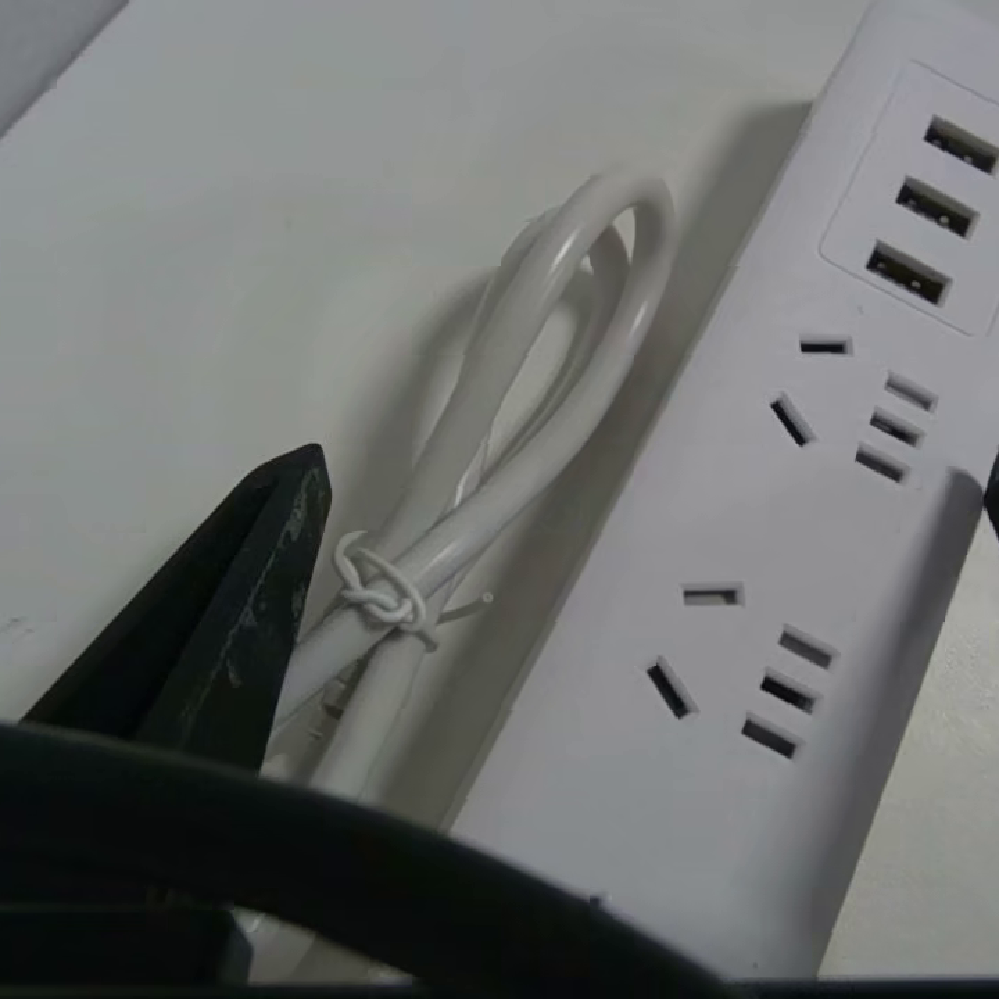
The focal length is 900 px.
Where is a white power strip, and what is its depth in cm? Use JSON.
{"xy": [813, 527], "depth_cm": 12.6}
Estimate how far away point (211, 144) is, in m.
0.166
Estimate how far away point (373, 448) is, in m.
0.153
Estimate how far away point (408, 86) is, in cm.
17.5
